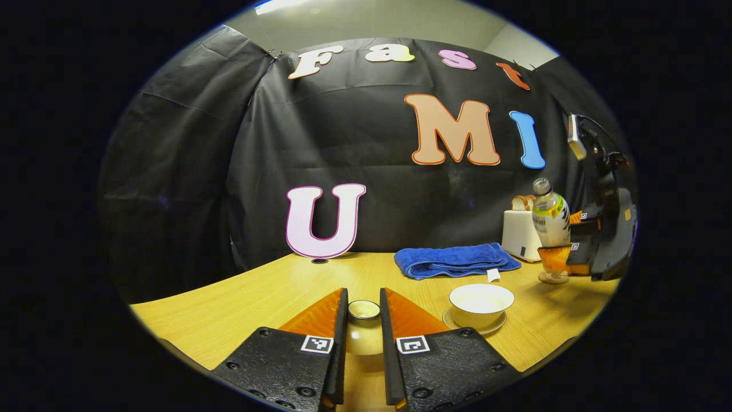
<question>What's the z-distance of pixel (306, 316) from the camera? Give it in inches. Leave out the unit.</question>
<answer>3.8</answer>
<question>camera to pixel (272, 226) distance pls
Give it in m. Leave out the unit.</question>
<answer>0.776</answer>
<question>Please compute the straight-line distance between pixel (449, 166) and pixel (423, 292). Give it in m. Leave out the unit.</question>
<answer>0.528</answer>
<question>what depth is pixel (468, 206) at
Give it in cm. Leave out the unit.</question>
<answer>63.6</answer>
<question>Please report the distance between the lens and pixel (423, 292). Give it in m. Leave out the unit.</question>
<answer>0.328</answer>
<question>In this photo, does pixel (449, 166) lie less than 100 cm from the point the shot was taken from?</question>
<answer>yes</answer>
